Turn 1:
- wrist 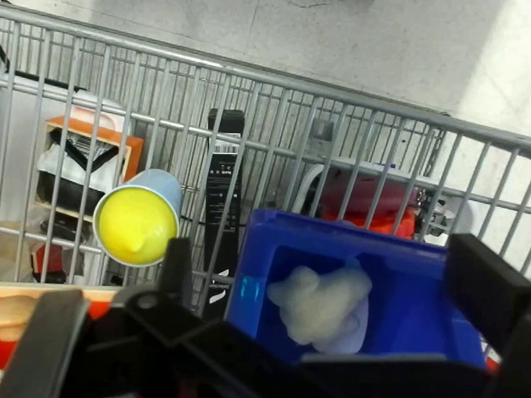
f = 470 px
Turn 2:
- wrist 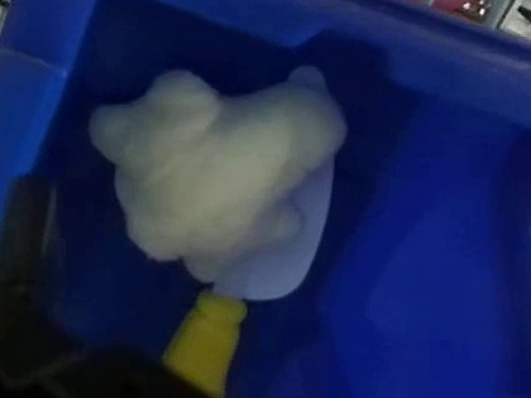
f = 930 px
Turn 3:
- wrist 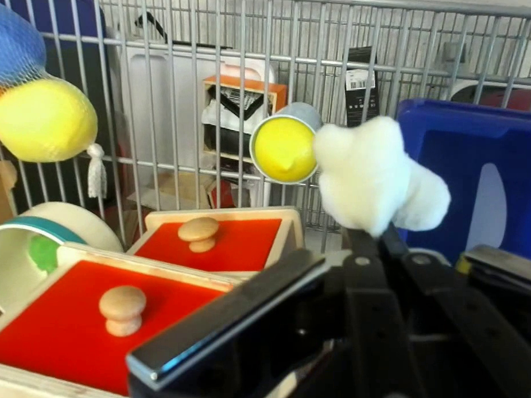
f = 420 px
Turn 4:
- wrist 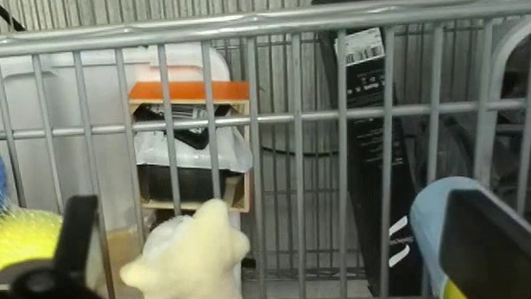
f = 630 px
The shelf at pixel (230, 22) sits 11.7 inches from the camera.
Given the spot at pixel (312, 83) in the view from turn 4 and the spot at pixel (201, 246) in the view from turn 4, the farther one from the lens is the spot at pixel (312, 83) in the view from turn 4.
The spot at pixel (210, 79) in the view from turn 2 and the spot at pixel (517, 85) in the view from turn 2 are 3.3 inches apart.
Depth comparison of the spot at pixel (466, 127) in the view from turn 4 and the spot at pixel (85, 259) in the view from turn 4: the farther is the spot at pixel (466, 127) in the view from turn 4.
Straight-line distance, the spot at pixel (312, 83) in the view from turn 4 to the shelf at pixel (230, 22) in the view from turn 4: 26.7 inches.
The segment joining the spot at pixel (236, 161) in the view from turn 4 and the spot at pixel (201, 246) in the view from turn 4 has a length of 15.2 inches.
